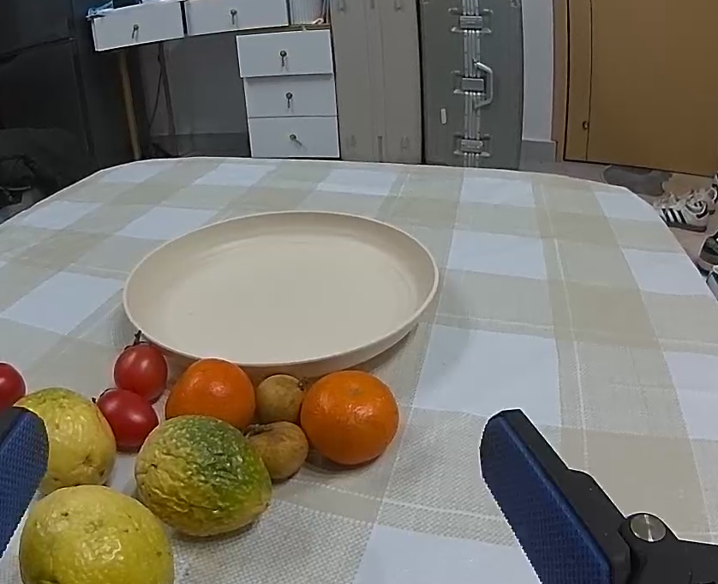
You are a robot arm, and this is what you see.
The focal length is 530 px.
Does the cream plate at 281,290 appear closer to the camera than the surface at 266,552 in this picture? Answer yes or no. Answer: No
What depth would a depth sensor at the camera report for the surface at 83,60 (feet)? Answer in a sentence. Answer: The z-distance from the camera to the surface at 83,60 is 8 ft.
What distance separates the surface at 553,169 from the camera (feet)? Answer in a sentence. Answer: Looking through the camera, the surface at 553,169 is about 9 ft away.
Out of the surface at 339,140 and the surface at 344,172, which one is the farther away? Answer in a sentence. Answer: Between the surface at 339,140 and the surface at 344,172, the object deeper in the scene is the surface at 339,140.
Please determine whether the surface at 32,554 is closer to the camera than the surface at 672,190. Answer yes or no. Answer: Yes
